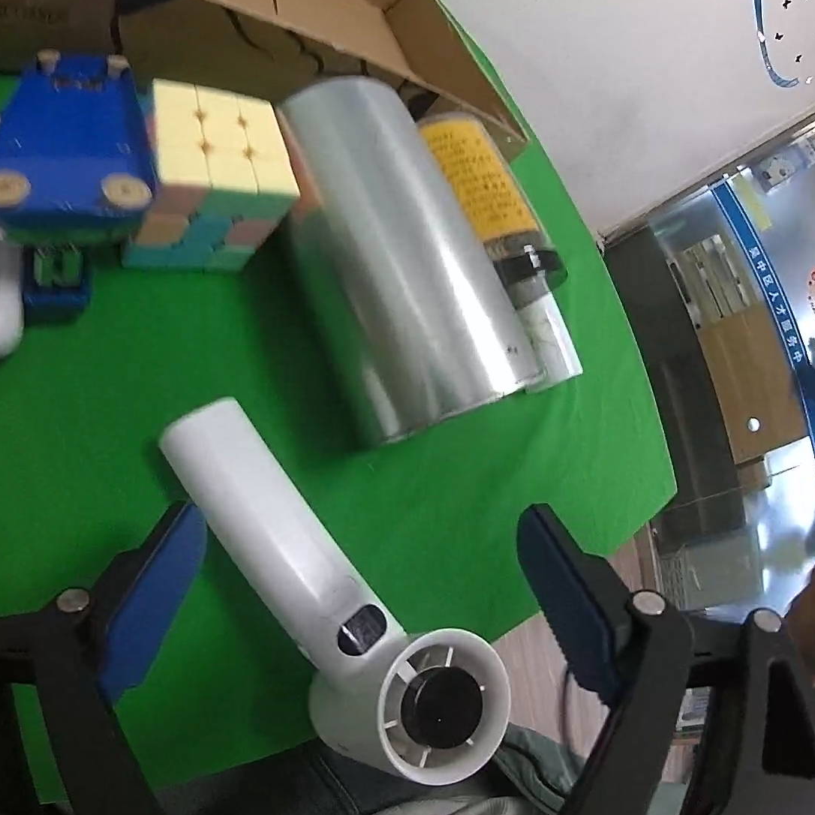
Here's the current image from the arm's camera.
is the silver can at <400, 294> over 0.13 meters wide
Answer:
no
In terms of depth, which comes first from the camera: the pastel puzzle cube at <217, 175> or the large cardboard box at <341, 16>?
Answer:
pastel puzzle cube
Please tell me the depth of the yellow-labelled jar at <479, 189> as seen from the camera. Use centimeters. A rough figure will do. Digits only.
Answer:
24
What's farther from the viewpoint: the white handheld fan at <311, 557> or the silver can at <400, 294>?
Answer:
silver can
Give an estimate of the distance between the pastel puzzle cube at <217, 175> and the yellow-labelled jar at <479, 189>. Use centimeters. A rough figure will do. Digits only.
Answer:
16
